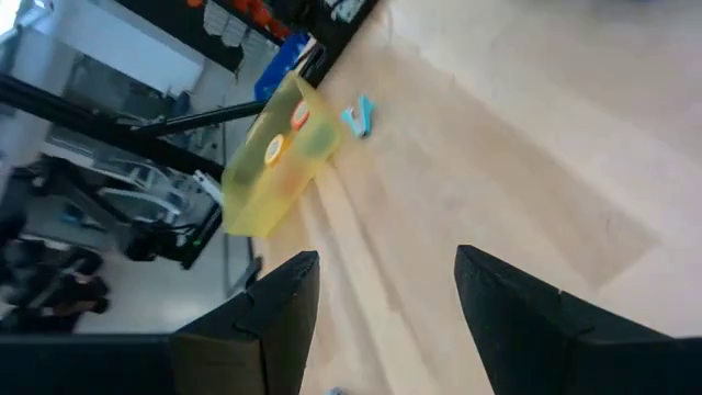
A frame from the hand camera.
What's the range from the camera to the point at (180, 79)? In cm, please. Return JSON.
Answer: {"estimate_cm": 461.2}
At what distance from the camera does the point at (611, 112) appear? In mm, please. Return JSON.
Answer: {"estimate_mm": 258}
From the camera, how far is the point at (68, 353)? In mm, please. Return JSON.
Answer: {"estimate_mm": 35}
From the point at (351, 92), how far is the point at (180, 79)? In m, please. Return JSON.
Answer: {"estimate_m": 4.818}
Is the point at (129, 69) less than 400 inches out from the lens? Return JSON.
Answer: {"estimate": true}
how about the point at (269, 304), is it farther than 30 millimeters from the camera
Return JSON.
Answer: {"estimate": true}
